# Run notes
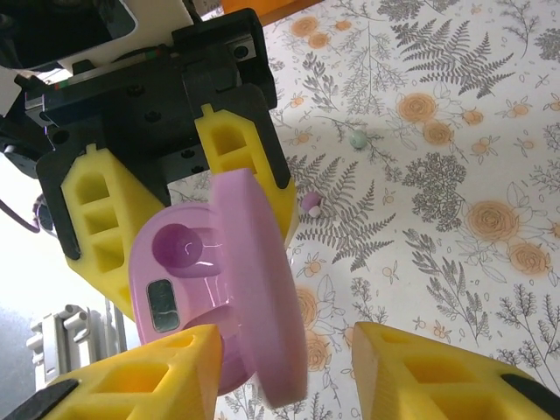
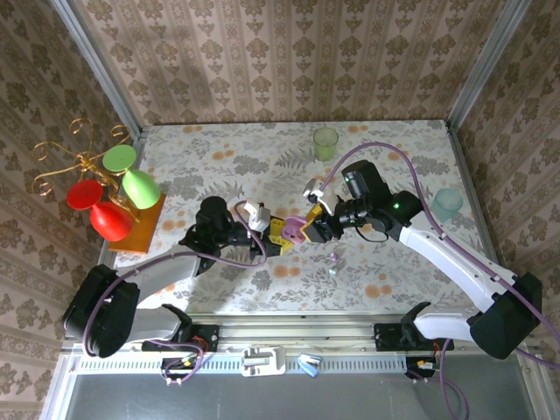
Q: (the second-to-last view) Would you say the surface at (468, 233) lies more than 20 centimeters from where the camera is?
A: yes
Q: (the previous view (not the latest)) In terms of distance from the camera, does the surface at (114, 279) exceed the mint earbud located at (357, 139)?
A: no
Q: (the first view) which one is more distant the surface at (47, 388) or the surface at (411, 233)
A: the surface at (411, 233)
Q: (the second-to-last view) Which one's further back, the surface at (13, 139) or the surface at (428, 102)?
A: the surface at (428, 102)
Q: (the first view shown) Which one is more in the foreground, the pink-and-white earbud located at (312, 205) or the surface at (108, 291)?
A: the surface at (108, 291)
